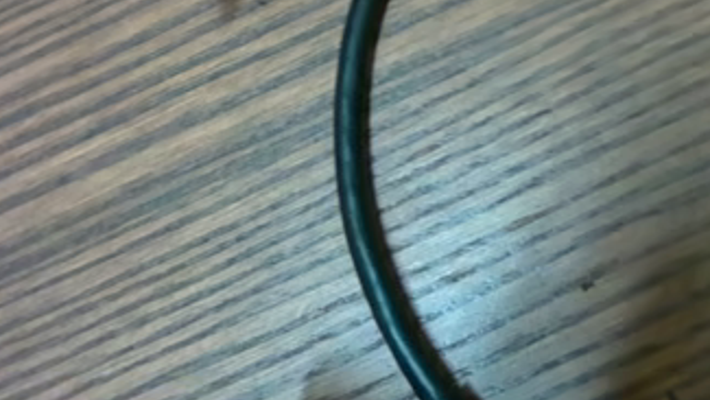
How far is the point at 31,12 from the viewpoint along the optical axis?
144 mm

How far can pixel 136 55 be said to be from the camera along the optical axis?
0.135 m

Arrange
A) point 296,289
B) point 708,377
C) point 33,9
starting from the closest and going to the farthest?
point 708,377
point 296,289
point 33,9

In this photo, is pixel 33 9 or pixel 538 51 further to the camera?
pixel 33 9

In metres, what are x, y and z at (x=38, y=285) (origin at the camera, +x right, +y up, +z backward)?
(-0.054, -0.015, -0.134)

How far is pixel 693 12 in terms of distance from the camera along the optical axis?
10.6cm

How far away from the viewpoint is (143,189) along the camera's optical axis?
131mm

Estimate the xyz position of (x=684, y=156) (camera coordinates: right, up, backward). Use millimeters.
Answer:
(51, 7, -103)

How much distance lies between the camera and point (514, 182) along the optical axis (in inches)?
4.36

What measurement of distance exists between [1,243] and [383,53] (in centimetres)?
7.6

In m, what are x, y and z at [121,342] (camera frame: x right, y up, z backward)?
(-0.038, -0.024, -0.127)

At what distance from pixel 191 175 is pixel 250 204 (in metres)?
0.012

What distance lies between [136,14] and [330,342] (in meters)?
0.070

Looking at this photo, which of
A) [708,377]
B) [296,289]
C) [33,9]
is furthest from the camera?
[33,9]

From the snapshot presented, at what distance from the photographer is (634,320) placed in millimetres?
102

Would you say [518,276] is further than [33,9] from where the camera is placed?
No

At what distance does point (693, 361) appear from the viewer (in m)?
0.099

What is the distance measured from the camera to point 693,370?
98 millimetres

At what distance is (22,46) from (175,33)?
0.031 metres

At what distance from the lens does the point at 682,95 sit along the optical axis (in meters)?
0.105

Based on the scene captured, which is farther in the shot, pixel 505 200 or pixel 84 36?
pixel 84 36
